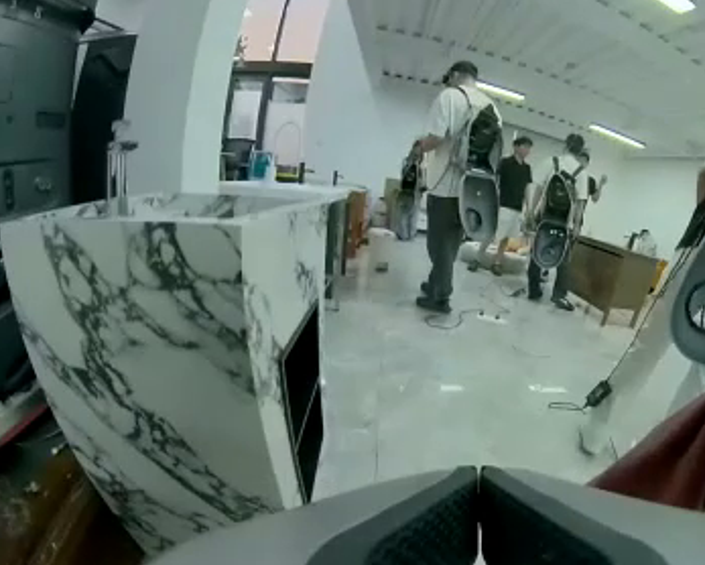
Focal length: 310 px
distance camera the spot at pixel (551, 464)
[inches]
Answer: 33.3 inches
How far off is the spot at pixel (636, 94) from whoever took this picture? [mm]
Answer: 2566 millimetres
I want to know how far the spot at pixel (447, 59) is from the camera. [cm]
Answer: 397.3 centimetres
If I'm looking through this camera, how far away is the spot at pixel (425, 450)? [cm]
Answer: 99.2 centimetres
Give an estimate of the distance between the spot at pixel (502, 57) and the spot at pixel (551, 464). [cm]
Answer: 468.1 centimetres
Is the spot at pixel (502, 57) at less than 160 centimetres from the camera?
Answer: no
